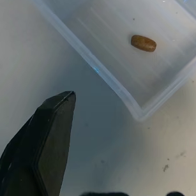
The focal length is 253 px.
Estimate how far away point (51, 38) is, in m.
0.20
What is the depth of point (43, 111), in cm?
9.9
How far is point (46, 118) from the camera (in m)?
0.10
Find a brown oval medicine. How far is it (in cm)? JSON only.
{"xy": [144, 44], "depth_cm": 18.0}
